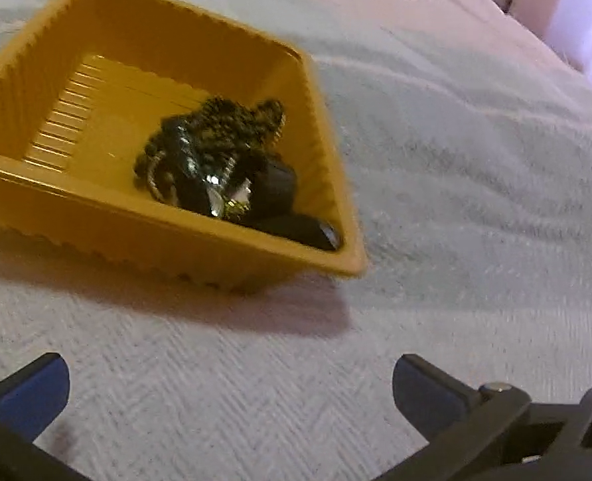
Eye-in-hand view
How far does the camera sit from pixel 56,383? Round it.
5 in
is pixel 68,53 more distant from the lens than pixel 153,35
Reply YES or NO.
NO
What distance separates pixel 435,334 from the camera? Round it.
10 in
